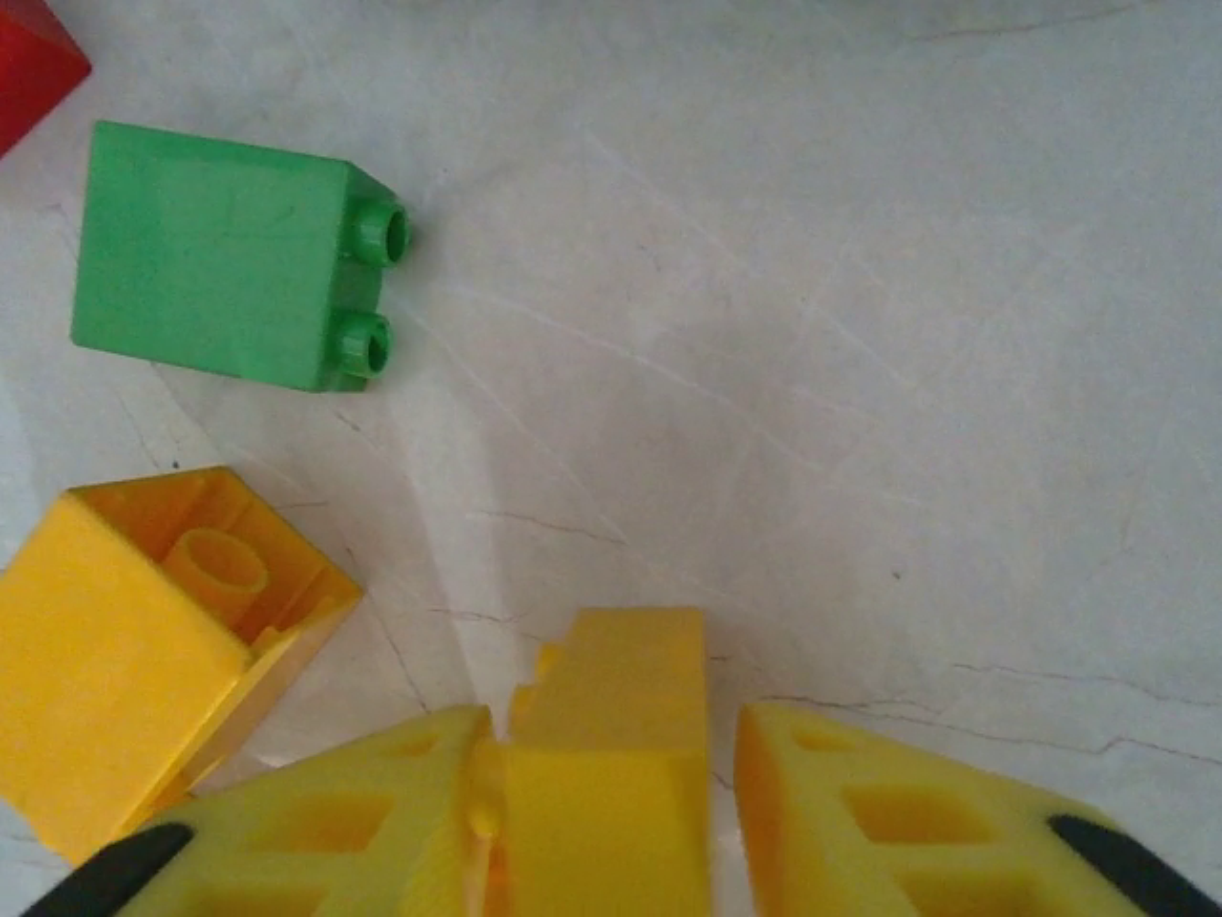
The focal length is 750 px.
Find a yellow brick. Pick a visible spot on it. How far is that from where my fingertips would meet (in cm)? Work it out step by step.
Where the fingertips would meet: at (614, 744), depth ≈ 9.3 cm
Yellow brick: at (604, 736), depth ≈ 7.0 cm
Ahead = object depth - fingertip depth = 7.0 - 9.3 = -2.3 cm
Right of the fingertips ≈ -0.1 cm
Down from the fingertips ≈ -0.9 cm
Straight-line distance = sqrt(ahead^2 + right^2 + down^2) = sqrt((-2.3)^2 + (-0.1)^2 + (-0.9)^2) = 2.5 cm
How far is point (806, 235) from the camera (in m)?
0.11
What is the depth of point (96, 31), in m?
0.12
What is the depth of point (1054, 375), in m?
0.10
